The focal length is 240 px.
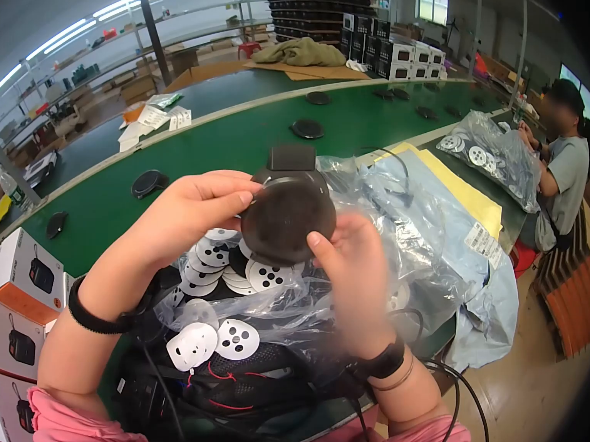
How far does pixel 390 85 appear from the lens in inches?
38.34

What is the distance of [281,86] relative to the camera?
2.795ft

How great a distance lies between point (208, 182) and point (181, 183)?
0.022 m

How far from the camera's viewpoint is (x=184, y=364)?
242mm

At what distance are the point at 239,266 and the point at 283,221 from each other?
0.490 ft

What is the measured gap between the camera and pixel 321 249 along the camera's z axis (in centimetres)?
21.9

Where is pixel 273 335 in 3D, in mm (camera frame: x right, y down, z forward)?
(-23, 144, 273)

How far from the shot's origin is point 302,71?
94.5 cm

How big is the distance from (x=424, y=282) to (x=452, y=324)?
0.436 ft

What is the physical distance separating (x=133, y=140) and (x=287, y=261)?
0.736 m

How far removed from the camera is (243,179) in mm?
205

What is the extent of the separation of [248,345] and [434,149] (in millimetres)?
703

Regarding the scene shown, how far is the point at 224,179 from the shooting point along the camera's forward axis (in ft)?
0.629

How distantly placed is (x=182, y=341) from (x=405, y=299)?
1.090ft

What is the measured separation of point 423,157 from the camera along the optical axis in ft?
1.787

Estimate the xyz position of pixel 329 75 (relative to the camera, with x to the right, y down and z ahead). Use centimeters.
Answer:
(17.9, -65.6, 92.4)

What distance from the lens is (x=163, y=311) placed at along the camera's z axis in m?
0.273

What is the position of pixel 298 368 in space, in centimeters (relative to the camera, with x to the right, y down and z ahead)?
(1.1, 18.2, 25.3)
